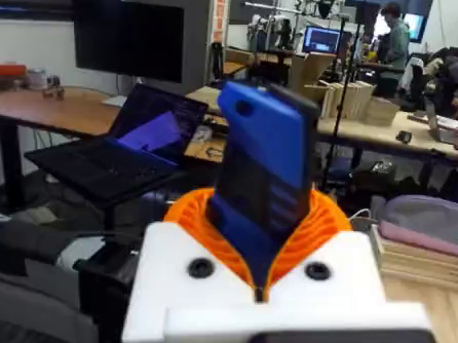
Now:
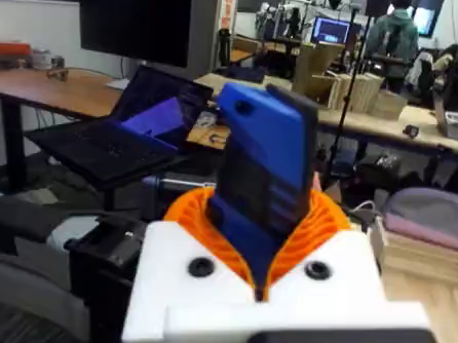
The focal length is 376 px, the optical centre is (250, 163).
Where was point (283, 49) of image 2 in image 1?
[276, 60]
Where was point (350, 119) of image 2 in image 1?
[344, 127]
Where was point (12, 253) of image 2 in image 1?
[23, 275]
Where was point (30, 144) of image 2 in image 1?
[28, 163]
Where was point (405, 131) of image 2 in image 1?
[398, 137]
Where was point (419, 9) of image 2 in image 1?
[408, 15]
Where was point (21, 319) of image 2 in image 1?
[23, 339]
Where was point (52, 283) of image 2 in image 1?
[62, 303]
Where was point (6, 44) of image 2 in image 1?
[2, 66]
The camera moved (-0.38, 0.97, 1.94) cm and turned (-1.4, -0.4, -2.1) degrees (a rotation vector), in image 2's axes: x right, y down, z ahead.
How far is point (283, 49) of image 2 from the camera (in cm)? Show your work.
Match in image 1: (276, 60)
Lens distortion: small
Corrected for the turn = (276, 60) rotated by (1.4, 0.4, 2.1) degrees = (283, 51)
Parallax in y = 51 − 49 = 2 px, too small to triangulate
Estimated depth ≈ 365.7 cm
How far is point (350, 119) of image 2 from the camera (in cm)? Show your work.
Match in image 1: (344, 127)
Lens distortion: small
Corrected for the turn = (344, 127) rotated by (1.4, 0.4, 2.1) degrees = (348, 121)
Parallax in x = 348 − 350 = -2 px, too small to triangulate
Estimated depth ≈ 164.3 cm
